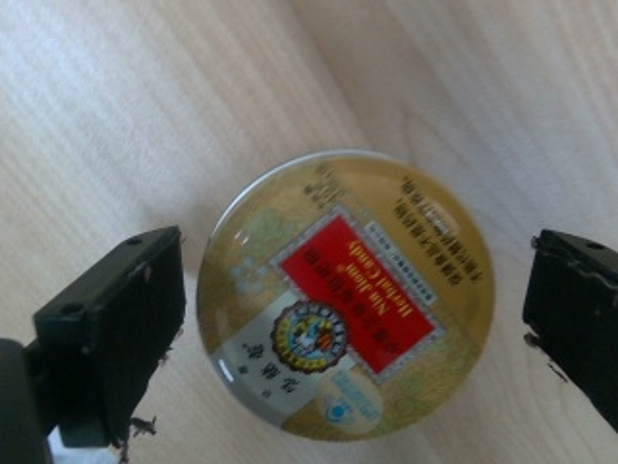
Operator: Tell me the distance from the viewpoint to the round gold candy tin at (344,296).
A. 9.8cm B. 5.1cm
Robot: A
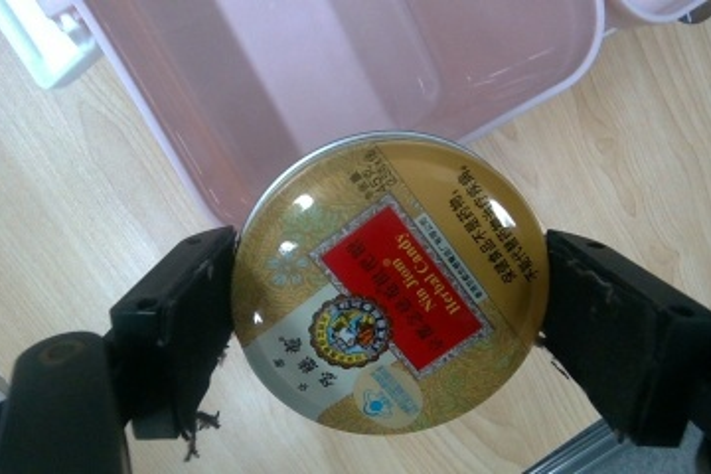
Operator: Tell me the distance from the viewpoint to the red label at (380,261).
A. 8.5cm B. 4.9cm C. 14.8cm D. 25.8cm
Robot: A
